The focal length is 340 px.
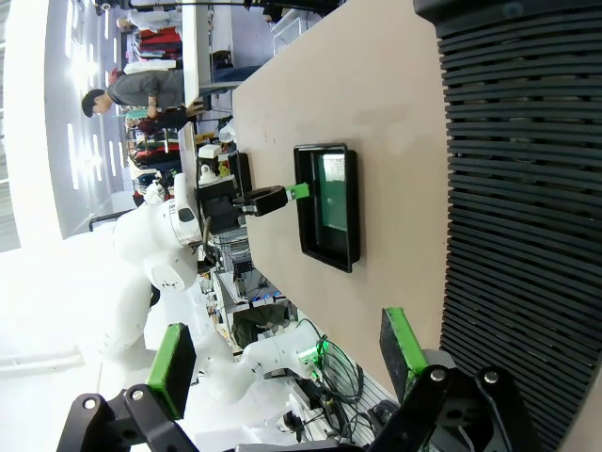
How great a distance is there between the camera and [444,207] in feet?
1.113

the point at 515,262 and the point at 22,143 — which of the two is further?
the point at 22,143

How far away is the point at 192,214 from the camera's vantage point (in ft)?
1.635

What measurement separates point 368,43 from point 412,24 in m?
0.086

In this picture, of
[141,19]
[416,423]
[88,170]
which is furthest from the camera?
[88,170]

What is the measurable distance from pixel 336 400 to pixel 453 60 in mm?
1060

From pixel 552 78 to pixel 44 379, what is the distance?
5002 millimetres

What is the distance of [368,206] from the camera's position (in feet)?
1.548

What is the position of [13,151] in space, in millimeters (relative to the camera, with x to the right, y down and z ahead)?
(-3489, -989, 2959)

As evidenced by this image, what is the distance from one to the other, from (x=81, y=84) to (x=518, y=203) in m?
6.186

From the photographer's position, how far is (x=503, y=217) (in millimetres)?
255

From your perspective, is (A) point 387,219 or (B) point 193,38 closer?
(A) point 387,219

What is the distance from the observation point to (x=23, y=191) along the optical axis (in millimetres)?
3129

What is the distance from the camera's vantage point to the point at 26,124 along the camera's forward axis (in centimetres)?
299.4

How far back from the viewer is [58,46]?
3308mm

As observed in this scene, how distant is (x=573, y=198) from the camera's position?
0.186 m

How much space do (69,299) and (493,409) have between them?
4644 millimetres

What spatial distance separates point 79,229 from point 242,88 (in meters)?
4.504

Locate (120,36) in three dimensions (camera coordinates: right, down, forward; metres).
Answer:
(-3.495, -3.784, 5.125)

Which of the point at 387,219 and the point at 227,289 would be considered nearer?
the point at 387,219

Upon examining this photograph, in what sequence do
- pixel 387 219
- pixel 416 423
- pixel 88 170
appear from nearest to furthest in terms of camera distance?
pixel 416 423 < pixel 387 219 < pixel 88 170

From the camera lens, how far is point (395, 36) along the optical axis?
13.44 inches

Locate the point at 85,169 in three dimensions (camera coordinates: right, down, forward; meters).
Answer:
(-3.576, -1.038, 4.752)
